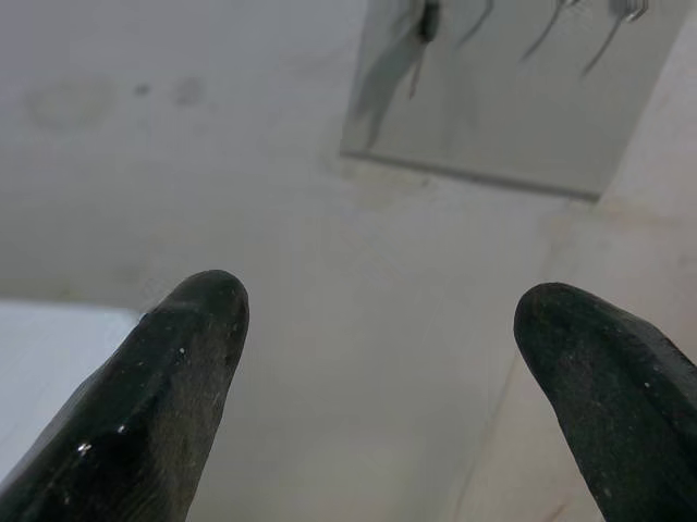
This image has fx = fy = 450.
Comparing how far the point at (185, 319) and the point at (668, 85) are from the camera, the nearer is the point at (185, 319).
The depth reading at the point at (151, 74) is 39.3 cm.
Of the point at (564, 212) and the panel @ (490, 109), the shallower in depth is the panel @ (490, 109).
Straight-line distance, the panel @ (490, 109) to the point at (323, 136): 16.0 cm.
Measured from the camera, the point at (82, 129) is 41.0 cm away.
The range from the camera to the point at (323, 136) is 42.3 cm.
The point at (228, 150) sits 42.6 cm from the camera.
